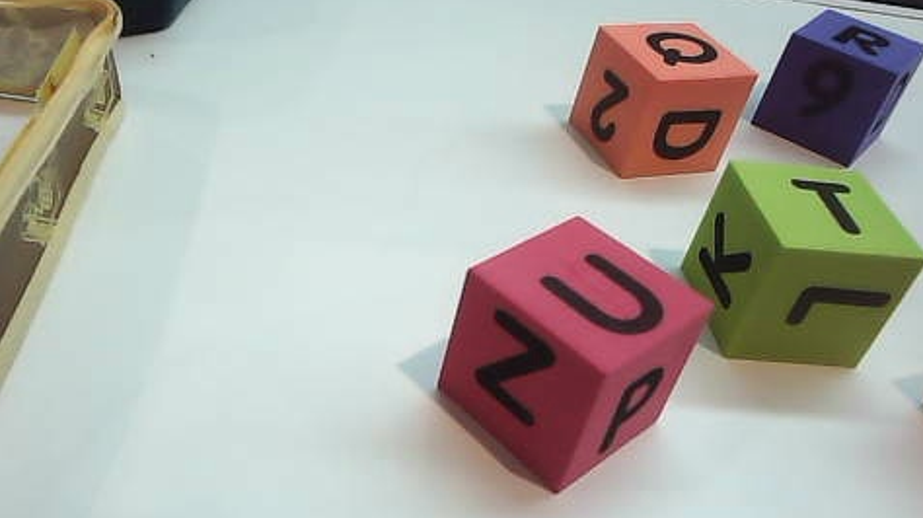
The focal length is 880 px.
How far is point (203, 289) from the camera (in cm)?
30.4
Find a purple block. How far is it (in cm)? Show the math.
Pixel: (844, 71)
Endpoints: (809, 148), (867, 24)
Size in the image = sqrt((867 - 809)^2 + (148 - 24)^2) = 137 px
Actual size ≈ 6.4 cm
Distance = focal length * actual size / size in the image = 880 * 6.4 / 137 = 41.1 cm
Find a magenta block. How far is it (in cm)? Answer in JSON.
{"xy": [571, 339], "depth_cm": 23.2}
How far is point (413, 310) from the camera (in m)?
0.31
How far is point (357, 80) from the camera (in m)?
0.44
